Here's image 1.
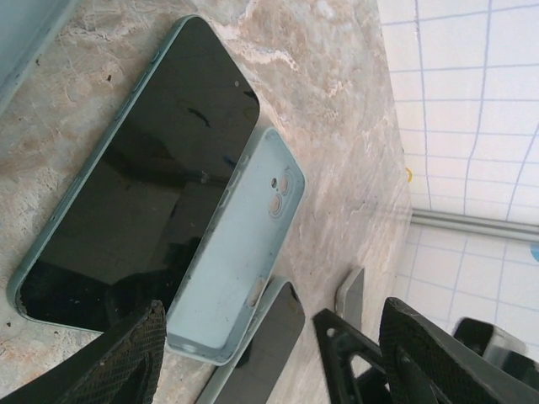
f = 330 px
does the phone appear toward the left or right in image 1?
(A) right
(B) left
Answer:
(B)
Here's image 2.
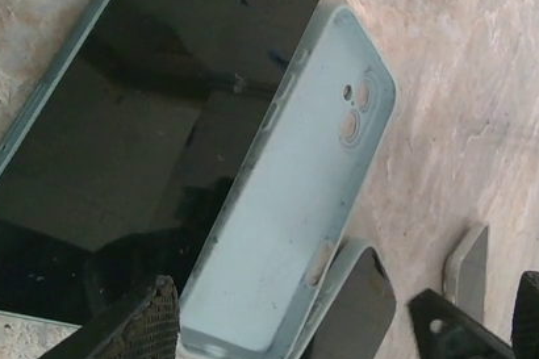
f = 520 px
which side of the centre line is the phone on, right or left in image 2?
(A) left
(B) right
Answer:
(A)
